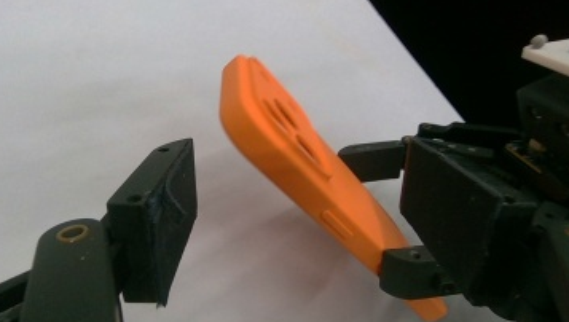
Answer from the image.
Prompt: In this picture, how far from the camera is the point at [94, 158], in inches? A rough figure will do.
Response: 7

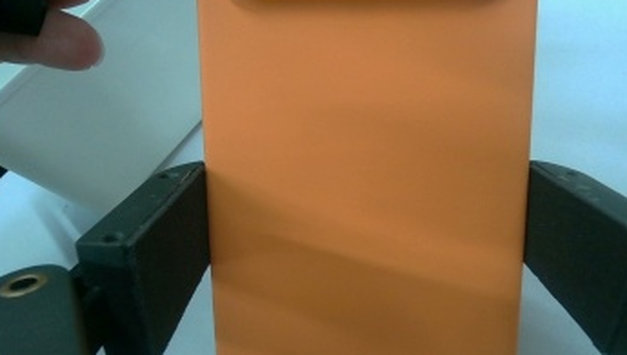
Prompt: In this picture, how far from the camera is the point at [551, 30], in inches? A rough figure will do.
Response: 7

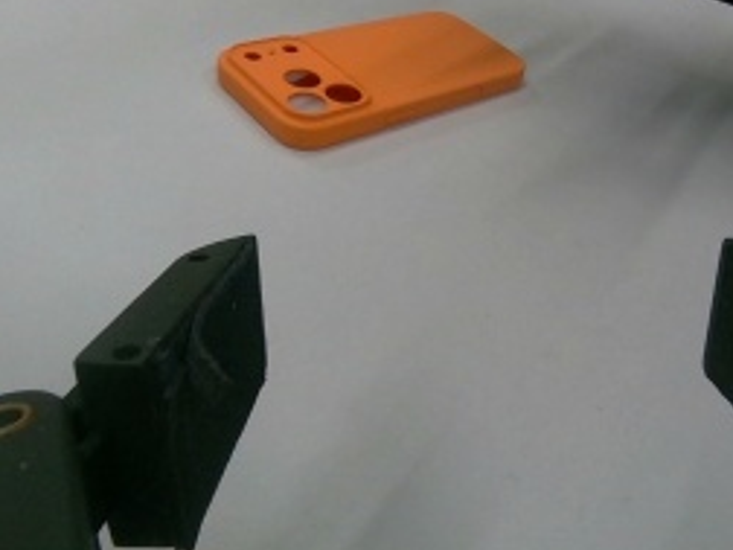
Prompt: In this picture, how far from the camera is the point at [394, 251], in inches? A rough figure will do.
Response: 9

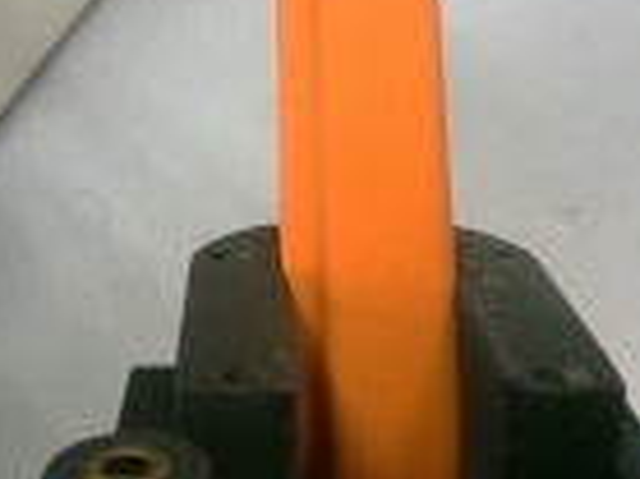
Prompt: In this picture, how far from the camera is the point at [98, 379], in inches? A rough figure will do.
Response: 11

